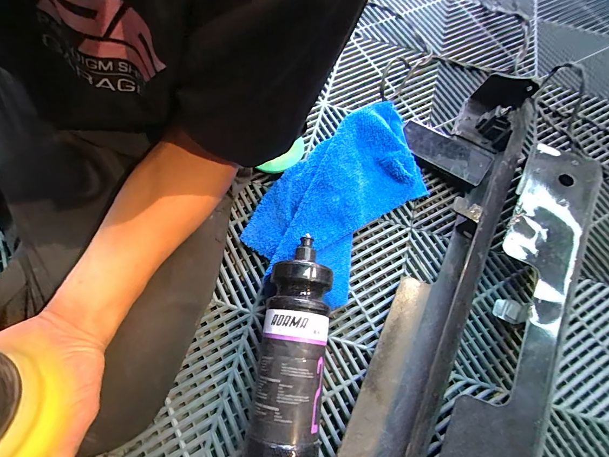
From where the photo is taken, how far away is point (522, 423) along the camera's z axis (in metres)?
0.337

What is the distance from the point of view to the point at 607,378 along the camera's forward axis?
0.420m

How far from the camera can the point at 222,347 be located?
41.3 cm

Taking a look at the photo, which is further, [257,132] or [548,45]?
[548,45]

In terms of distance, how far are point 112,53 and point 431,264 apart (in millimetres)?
451

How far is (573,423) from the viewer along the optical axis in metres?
0.400

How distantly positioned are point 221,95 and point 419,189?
0.384 metres

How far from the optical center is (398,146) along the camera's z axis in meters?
0.497

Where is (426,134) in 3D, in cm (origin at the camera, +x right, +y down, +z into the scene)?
(22.4, -17.2, 55.1)

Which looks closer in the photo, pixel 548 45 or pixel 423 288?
pixel 423 288

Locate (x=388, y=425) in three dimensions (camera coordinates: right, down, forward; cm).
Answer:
(10.3, 24.0, 36.8)

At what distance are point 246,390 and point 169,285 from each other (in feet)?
0.592

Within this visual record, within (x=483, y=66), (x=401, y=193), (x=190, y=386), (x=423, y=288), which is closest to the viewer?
(x=190, y=386)

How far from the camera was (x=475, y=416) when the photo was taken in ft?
1.152

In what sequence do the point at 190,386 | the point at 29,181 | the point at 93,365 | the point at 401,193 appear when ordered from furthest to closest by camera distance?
1. the point at 401,193
2. the point at 190,386
3. the point at 29,181
4. the point at 93,365

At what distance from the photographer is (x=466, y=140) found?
54.3 centimetres

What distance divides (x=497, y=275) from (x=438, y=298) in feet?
0.387

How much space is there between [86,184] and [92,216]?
0.043 meters

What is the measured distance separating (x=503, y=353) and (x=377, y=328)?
0.181 metres

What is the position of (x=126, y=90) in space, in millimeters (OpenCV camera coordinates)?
(-136, -106, 231)

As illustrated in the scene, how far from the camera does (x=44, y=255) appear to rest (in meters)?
0.309

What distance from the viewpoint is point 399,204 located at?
0.493m
